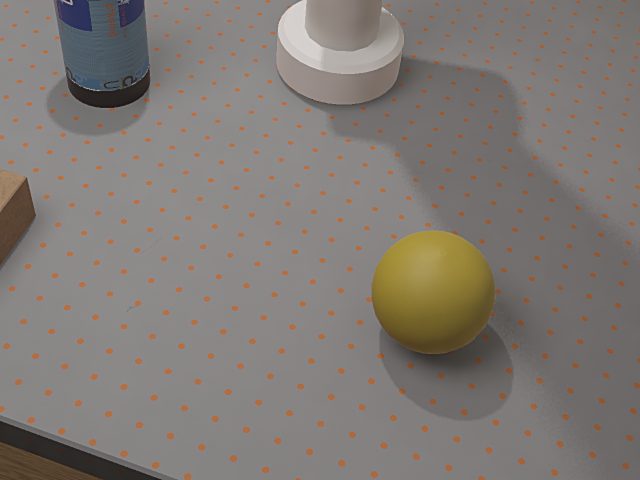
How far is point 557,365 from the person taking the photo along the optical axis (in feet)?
1.73

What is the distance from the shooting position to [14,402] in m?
0.49

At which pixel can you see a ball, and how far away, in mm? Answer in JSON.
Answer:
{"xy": [433, 292], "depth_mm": 479}

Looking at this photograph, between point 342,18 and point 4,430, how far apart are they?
32.6 centimetres

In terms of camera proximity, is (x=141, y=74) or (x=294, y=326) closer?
(x=294, y=326)

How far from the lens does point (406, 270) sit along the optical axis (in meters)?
0.49

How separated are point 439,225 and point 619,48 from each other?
0.24m

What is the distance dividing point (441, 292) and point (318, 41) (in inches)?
9.21

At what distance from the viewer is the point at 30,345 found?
1.674ft

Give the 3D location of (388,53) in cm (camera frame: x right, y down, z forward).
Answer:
(4.6, -12.6, 63.9)

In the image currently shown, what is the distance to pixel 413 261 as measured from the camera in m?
0.49

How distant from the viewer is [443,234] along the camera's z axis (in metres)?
0.50

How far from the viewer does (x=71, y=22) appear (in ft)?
1.92

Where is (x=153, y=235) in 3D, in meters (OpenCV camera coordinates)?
(-0.100, -0.003, 0.566)

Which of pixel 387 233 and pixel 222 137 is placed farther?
pixel 222 137

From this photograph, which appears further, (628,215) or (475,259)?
(628,215)

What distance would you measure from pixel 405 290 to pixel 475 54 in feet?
0.92

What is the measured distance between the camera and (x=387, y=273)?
49.4 centimetres
